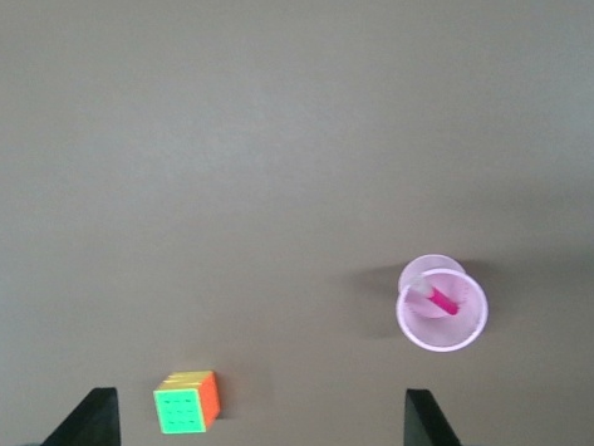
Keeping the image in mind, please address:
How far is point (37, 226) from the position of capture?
69.4 cm

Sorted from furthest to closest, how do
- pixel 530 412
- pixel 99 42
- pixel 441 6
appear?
pixel 99 42 → pixel 530 412 → pixel 441 6

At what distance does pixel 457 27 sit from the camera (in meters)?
0.562

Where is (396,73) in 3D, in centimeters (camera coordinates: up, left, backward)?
(17.6, -11.7, -58.0)

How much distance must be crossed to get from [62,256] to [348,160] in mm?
430

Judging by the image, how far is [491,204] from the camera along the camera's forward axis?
0.578m

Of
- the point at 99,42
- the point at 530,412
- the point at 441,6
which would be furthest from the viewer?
the point at 99,42

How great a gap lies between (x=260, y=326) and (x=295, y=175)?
20.7cm

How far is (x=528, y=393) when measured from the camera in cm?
59.7

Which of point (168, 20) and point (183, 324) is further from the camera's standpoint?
point (183, 324)

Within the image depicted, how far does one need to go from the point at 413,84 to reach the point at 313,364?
0.376m

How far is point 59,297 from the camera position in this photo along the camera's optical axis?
2.301 ft

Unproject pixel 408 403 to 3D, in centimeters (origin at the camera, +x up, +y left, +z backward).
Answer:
(-5.3, -3.3, -14.1)

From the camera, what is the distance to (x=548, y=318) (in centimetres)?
58.2

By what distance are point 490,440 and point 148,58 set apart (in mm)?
659

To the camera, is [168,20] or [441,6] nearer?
[441,6]

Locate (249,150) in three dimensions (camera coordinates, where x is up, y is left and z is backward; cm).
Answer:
(9.3, 6.1, -62.4)

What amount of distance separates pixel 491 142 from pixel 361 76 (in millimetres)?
172

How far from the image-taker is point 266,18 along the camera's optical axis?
1.968 feet

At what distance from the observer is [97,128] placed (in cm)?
65.8

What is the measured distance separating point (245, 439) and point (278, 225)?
30.8cm

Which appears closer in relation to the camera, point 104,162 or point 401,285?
point 401,285

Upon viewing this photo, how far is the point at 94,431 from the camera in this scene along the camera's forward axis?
131mm
